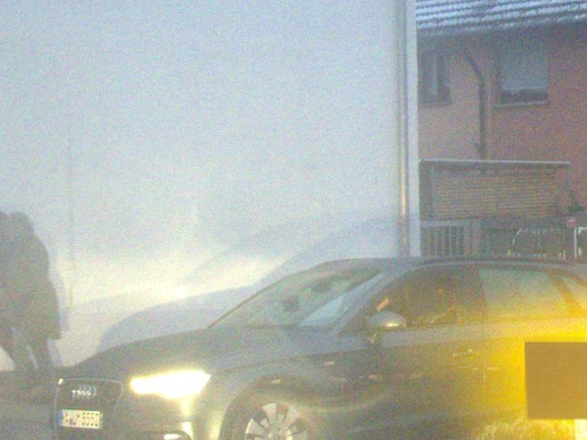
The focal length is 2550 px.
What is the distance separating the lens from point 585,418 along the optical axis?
12947 millimetres

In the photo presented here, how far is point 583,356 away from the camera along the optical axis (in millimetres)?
12954

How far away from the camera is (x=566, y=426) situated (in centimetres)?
1298

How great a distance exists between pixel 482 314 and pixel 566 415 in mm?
3224

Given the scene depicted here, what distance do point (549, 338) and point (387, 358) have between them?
2.53 metres

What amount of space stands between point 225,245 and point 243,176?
0.69 meters

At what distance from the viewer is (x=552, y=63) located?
52.8m

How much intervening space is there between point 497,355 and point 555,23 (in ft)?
127

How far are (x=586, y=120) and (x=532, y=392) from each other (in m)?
38.7

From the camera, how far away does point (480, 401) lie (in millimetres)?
13053

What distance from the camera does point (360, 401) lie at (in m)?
13.1

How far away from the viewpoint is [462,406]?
13.1 metres

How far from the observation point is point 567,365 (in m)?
13.0

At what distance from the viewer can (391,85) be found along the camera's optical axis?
84.1ft

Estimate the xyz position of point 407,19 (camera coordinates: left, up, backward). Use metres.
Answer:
(-1.16, 2.01, -25.75)

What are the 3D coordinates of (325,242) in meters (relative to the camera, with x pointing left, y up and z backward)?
(-0.32, -0.22, -25.17)

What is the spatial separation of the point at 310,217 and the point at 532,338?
11.8 m

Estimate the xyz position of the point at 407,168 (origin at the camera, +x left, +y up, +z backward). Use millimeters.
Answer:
(-1147, 515, -25703)
